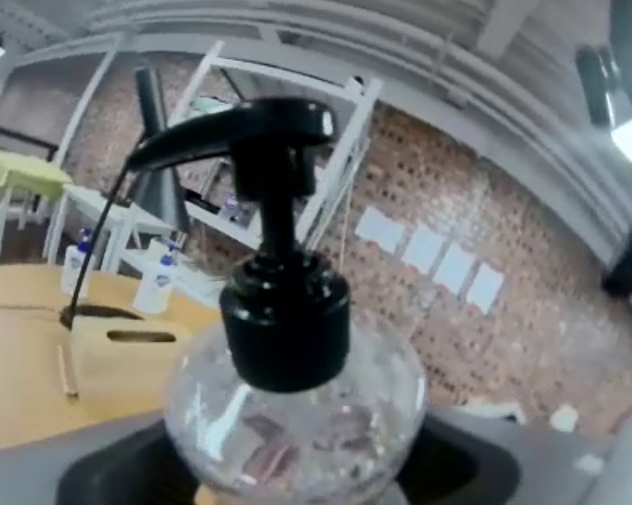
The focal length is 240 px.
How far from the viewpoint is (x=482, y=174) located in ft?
5.156

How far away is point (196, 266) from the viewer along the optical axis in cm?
126.4

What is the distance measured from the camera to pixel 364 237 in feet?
5.298

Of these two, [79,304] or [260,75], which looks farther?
[260,75]

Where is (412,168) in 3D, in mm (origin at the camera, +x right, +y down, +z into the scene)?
(655, -579, 1605)

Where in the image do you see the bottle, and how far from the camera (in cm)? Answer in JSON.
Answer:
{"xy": [293, 425], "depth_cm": 6.0}

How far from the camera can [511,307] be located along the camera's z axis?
59.69 inches

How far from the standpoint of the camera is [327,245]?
5.309 ft

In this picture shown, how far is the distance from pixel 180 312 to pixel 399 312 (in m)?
1.356

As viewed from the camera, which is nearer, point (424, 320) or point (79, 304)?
point (79, 304)

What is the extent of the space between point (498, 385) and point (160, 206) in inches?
88.97

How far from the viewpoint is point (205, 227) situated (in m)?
1.707

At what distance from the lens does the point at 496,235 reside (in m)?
1.555

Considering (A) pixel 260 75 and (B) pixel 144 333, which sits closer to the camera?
(B) pixel 144 333

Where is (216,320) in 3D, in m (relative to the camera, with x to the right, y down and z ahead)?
(-0.321, 0.218, 0.717)

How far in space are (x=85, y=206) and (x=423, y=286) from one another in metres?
2.382

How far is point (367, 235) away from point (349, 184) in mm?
360

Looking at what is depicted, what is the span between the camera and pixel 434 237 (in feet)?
5.184
